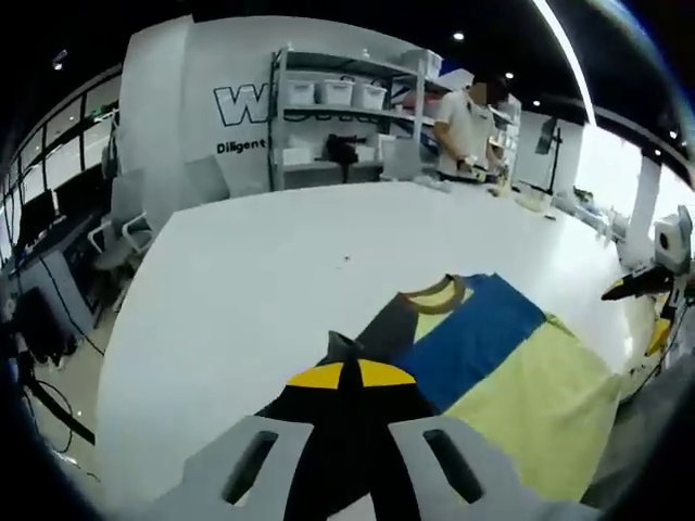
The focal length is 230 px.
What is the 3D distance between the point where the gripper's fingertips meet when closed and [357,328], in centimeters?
18.1

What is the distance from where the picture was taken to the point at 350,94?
172.1cm

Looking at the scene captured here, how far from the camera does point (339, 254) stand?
469 mm

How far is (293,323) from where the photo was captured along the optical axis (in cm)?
30.0

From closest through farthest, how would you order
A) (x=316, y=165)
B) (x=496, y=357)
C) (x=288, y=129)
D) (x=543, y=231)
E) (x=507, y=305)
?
(x=496, y=357)
(x=507, y=305)
(x=543, y=231)
(x=316, y=165)
(x=288, y=129)

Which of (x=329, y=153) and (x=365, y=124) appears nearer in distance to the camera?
(x=329, y=153)

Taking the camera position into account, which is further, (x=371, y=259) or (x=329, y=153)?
(x=329, y=153)

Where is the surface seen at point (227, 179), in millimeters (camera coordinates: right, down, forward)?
(-1323, -854, 2068)

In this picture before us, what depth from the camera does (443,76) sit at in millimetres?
2530

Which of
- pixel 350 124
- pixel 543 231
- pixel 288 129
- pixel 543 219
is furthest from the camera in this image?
pixel 350 124

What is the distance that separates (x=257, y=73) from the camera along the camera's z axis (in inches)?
66.19

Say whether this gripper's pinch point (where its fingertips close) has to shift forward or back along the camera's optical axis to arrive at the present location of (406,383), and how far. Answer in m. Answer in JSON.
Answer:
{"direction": "back", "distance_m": 0.040}

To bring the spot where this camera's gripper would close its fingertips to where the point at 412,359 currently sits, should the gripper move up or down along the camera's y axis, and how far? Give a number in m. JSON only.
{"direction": "down", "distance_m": 0.068}

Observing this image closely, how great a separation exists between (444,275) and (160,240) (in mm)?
751

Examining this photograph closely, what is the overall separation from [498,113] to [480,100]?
2.69 meters

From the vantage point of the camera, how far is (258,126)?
6.560ft

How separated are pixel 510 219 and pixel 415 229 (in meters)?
0.53

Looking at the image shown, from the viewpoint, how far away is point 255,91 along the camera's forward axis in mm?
1785

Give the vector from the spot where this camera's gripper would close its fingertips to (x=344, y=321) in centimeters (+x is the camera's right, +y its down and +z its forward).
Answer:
(-0.9, 3.4, 18.6)

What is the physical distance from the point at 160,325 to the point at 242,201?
63.2 cm

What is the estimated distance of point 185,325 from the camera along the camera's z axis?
0.27 meters

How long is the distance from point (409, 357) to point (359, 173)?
7.244 feet

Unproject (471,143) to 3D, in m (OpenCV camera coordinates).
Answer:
(0.787, -0.772, 1.235)

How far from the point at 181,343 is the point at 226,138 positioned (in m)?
2.39

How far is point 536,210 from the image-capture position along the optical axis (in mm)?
1006

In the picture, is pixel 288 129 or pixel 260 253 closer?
pixel 260 253

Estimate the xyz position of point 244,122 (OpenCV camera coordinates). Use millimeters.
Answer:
(-1129, -1447, 1899)
